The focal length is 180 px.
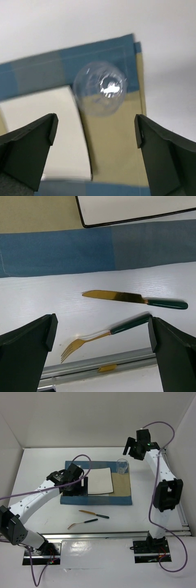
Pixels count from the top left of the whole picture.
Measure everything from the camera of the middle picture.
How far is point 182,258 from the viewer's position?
0.945ft

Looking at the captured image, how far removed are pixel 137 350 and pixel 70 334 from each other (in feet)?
0.46

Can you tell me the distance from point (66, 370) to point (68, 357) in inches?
1.33

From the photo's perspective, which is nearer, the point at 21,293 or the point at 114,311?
the point at 21,293

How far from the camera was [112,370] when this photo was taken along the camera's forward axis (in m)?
0.38

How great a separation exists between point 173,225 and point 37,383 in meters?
0.27

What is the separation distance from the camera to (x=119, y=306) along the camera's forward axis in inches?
12.71

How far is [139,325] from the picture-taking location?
13.43 inches

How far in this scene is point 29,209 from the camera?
25.2 centimetres

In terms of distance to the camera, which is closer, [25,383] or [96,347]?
[25,383]

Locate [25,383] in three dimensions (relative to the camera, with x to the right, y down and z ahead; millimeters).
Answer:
(-42, 51, 104)

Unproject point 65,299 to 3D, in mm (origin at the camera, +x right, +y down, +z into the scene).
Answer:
(-54, 10, 309)

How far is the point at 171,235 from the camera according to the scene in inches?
10.91

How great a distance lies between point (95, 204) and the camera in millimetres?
244

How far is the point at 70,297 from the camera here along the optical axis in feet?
1.01

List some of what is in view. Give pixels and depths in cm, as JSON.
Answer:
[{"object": "gold fork", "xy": [104, 335], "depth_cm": 33.5}, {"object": "gold knife", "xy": [134, 299], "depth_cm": 31.8}]

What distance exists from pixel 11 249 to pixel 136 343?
0.896 ft

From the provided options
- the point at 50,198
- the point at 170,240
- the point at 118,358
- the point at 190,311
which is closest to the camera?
the point at 50,198
